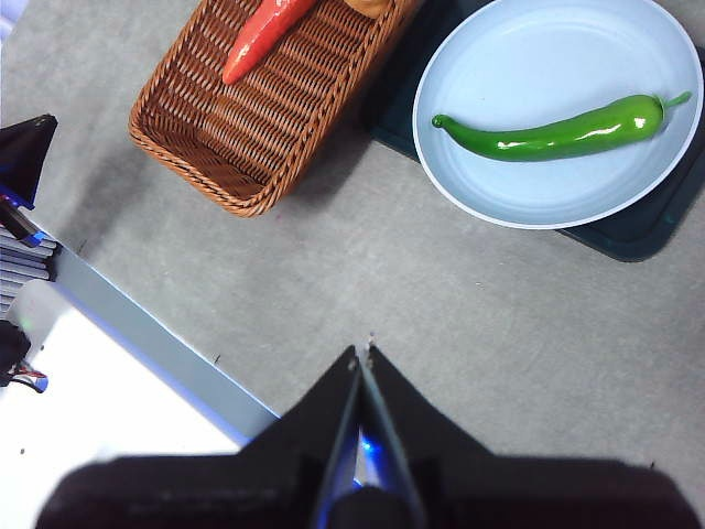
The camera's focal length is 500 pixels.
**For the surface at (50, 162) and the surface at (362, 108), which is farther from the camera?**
The surface at (50, 162)

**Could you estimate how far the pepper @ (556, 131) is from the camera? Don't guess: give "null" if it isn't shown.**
350 millimetres

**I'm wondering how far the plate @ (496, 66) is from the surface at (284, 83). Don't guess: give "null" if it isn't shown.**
197 millimetres

